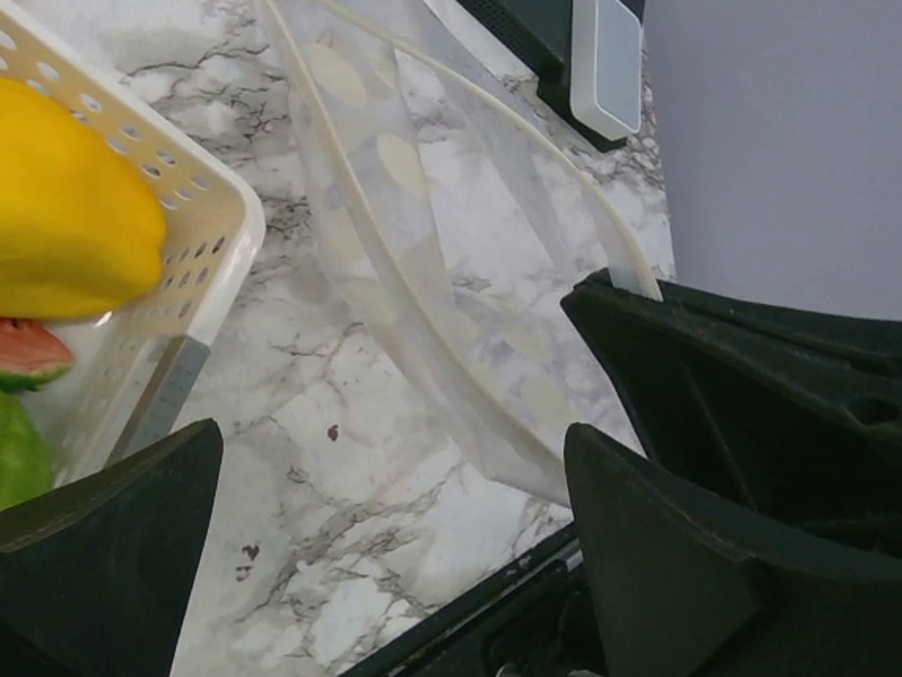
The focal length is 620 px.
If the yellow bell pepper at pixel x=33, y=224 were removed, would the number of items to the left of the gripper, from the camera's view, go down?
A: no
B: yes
B: yes
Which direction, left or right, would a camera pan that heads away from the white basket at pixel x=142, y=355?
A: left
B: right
B: right
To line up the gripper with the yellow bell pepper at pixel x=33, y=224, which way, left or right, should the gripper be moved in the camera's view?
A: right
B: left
B: left
